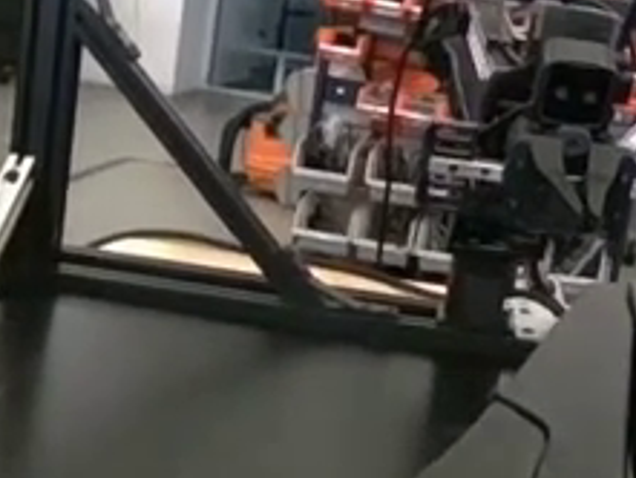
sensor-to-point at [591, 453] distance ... 6.4 cm
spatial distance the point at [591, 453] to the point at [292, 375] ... 61.7 cm
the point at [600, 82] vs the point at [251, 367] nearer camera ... The point at [600, 82]
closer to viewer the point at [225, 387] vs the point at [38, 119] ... The point at [225, 387]
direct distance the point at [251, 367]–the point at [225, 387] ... 3.9 cm
